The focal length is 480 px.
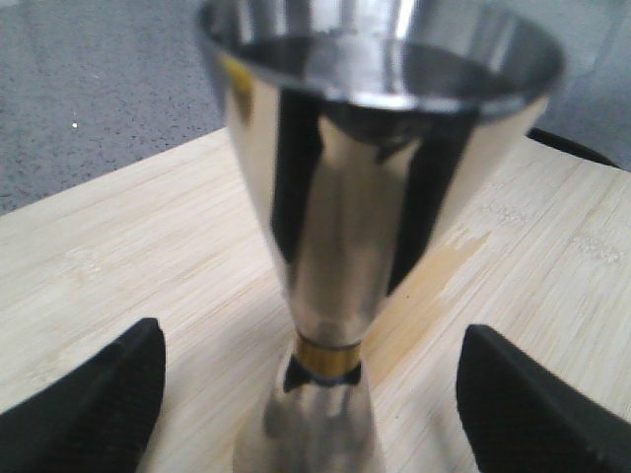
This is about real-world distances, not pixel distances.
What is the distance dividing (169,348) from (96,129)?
0.611 feet

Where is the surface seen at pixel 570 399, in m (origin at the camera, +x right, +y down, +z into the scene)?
(0.043, 0.031, 0.083)

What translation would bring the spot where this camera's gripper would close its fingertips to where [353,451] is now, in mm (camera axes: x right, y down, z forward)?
(10, 27, 9)

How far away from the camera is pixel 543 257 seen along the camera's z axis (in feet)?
0.68

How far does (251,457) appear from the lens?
0.419 feet

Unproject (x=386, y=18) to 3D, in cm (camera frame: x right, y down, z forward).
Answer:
(1.4, -3.8, 9.5)

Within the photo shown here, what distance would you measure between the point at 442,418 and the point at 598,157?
22.0 cm

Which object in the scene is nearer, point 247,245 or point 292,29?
point 292,29

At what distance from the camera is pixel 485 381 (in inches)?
3.96

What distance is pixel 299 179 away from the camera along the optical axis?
0.06m

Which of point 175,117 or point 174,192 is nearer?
point 174,192

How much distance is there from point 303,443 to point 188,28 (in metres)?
0.42

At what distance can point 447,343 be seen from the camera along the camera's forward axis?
0.17 m

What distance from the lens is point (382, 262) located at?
7.8 centimetres

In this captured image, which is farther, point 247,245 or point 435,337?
point 247,245

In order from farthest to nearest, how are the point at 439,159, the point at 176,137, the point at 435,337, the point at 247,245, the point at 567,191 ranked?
the point at 176,137 → the point at 567,191 → the point at 247,245 → the point at 435,337 → the point at 439,159

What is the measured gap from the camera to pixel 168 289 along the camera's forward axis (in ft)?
0.58

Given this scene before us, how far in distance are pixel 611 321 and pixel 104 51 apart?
1.263 feet

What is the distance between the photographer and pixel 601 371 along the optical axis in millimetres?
165

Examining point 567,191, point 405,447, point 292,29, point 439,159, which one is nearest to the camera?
point 439,159

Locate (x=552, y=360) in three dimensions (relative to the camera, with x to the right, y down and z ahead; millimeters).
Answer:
(80, 49, 167)

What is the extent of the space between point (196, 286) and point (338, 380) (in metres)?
0.09

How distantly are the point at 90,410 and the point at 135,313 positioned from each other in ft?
0.31

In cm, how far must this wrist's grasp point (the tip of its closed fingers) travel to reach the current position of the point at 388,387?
4.8

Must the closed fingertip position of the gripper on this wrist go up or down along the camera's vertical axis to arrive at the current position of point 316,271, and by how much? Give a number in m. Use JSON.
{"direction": "up", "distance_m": 0.024}

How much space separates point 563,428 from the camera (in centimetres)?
7.4

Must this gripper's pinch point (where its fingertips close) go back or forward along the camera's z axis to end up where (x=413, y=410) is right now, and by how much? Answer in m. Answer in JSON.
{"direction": "forward", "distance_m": 0.031}
